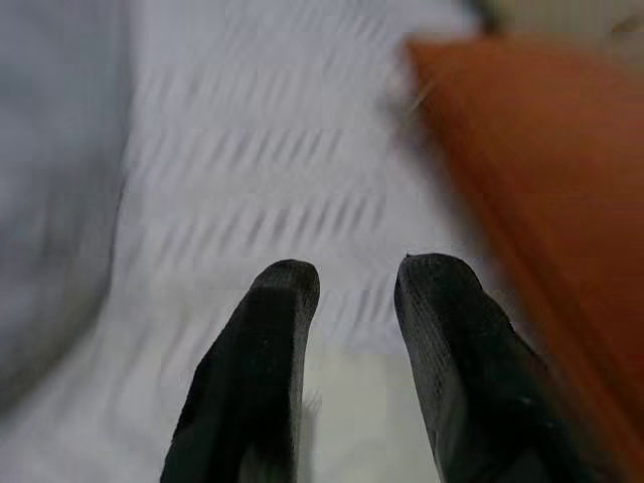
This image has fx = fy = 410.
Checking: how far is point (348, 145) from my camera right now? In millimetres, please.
Roughly 323mm from the viewpoint.
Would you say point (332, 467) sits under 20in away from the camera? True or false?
true
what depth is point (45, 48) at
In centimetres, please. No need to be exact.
About 24cm from the camera.
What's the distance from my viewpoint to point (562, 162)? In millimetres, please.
Around 253mm.
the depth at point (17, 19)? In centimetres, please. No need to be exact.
Depth: 24cm.
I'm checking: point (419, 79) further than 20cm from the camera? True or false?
true
